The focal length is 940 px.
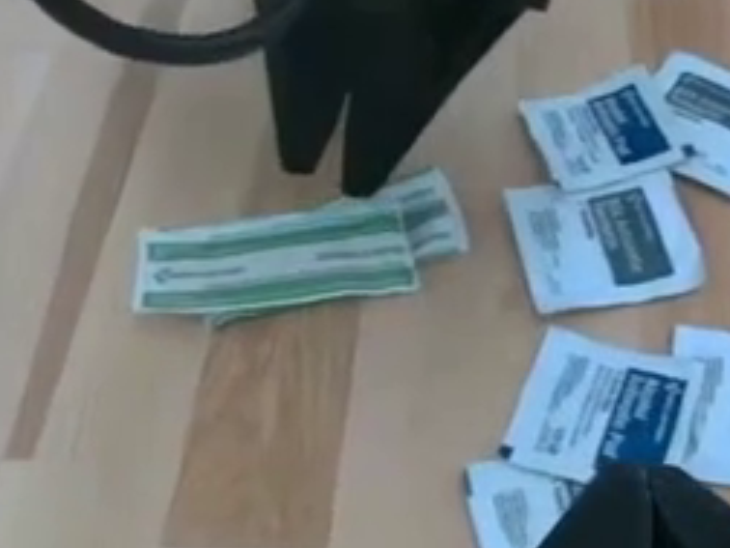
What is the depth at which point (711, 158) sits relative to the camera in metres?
0.312

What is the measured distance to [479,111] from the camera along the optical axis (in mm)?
345

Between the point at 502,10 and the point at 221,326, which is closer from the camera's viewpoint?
the point at 502,10

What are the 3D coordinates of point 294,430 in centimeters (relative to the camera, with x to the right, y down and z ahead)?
(-2.0, 4.6, 28.1)

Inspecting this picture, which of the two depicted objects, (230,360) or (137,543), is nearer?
(137,543)

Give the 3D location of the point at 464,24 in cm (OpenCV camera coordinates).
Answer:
(3.0, -7.2, 27.6)

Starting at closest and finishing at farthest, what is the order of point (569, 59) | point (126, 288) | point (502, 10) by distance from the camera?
point (502, 10), point (126, 288), point (569, 59)

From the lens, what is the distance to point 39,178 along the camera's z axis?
358 millimetres

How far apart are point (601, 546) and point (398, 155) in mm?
224

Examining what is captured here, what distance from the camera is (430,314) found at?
0.972 ft

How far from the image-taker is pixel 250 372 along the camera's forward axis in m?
0.296

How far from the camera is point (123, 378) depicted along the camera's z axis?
0.302 metres

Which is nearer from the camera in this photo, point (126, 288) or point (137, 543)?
point (137, 543)

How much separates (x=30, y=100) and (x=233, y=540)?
0.200 meters

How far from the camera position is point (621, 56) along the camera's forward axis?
35.0 cm

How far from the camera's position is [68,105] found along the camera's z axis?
37.8 cm

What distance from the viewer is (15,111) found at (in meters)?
0.380

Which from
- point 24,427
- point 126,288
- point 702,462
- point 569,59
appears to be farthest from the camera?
point 569,59

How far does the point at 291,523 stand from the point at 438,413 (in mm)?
51

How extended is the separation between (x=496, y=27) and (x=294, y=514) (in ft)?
0.492

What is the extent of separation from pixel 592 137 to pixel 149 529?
189 millimetres

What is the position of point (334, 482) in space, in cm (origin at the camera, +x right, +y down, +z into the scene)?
(-0.8, 5.9, 26.9)

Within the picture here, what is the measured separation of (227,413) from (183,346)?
29 mm
